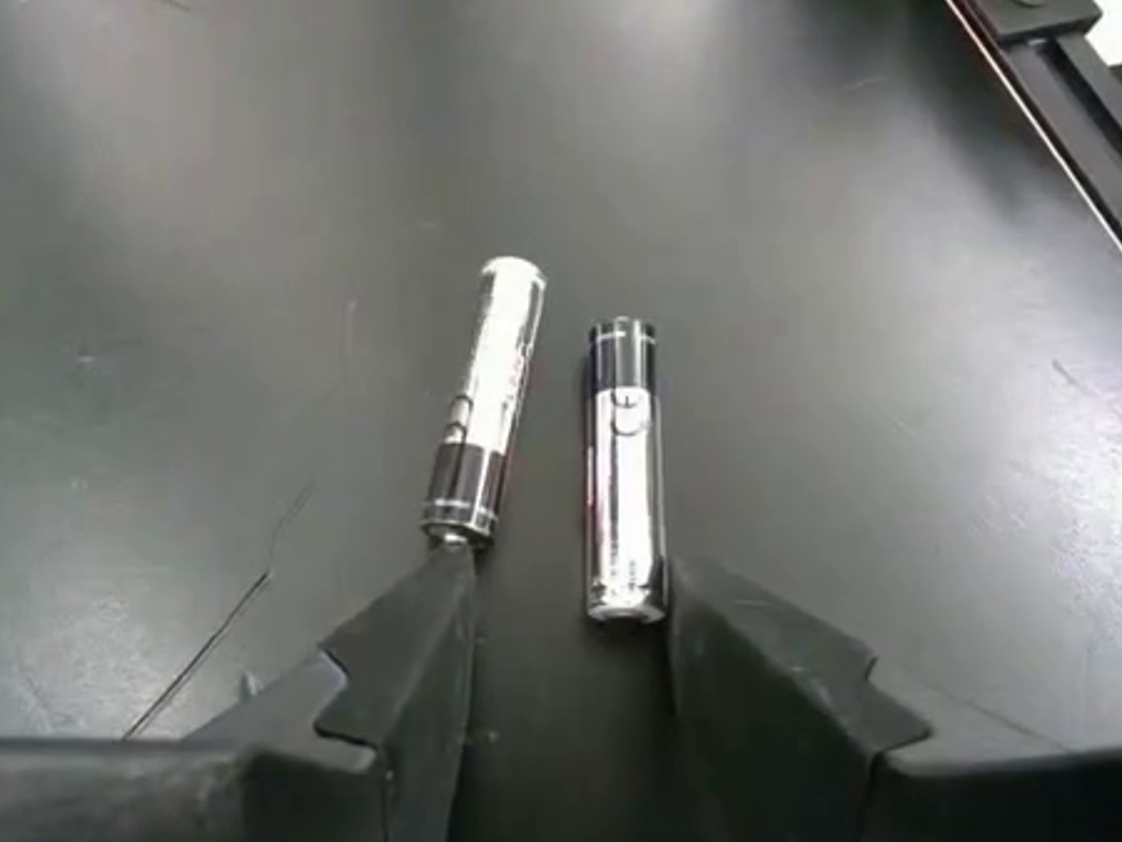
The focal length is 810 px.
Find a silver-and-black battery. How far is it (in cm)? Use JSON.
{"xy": [484, 407], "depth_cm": 12.1}
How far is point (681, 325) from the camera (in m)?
0.140
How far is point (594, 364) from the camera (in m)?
0.126
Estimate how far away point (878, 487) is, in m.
0.130
